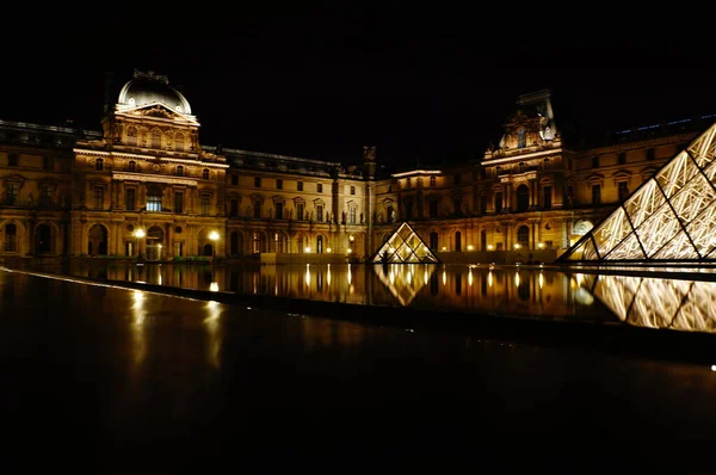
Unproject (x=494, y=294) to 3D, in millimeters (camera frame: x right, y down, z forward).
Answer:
(2975, 1234, 11383)

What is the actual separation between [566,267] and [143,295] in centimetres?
2128

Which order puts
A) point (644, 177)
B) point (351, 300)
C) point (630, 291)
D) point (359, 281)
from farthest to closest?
point (644, 177) > point (359, 281) > point (630, 291) > point (351, 300)

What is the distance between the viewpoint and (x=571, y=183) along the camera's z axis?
1907 inches

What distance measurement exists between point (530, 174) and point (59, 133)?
4462 cm

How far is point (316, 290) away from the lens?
12320mm

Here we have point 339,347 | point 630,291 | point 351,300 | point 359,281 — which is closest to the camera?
point 339,347

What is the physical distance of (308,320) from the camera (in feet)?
24.8

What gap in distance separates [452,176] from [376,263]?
2291 centimetres

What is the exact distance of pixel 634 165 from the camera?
146 feet

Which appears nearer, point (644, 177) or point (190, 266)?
point (190, 266)

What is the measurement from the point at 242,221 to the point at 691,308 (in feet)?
172

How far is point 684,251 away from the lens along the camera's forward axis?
22.4 metres

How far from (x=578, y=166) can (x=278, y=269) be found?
32.1 m

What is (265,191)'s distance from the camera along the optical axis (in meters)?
59.8

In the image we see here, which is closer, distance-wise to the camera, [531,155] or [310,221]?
[531,155]

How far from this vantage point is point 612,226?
76.4 feet

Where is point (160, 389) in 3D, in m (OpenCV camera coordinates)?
(-1.39, 1.07, 3.67)

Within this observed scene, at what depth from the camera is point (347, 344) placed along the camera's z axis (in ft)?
18.2

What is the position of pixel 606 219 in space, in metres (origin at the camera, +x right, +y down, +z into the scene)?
(10.86, -0.81, 22.83)

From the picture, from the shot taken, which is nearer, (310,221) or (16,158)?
(16,158)

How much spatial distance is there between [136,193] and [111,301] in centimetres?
4257

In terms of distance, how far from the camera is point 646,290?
11.8 m
